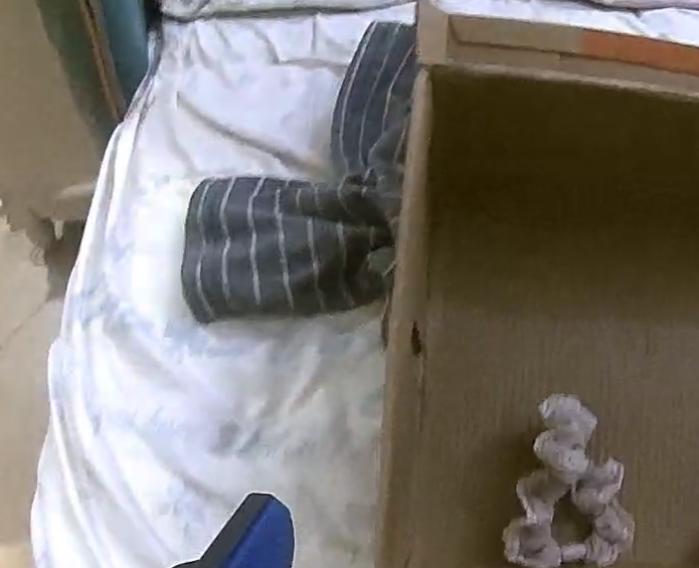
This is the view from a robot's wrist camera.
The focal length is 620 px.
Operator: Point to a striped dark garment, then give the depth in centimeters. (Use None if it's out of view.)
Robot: column 298, row 238, 33.8 centimeters
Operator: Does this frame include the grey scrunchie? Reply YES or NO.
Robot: YES
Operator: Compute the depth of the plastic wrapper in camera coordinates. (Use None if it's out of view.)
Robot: None
